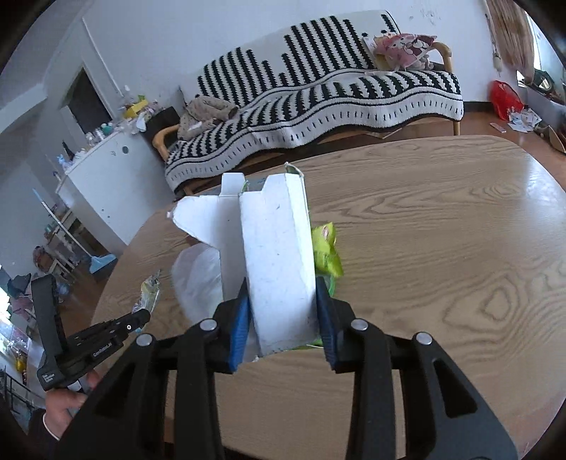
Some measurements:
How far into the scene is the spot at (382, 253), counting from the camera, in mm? 249 millimeters
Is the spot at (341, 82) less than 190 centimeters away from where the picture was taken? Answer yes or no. Yes
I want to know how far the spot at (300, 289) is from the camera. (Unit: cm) 10.7 centimeters
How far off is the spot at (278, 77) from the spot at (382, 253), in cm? 133.3 centimeters
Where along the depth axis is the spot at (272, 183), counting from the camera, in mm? 120 millimeters
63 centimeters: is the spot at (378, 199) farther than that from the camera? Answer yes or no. No
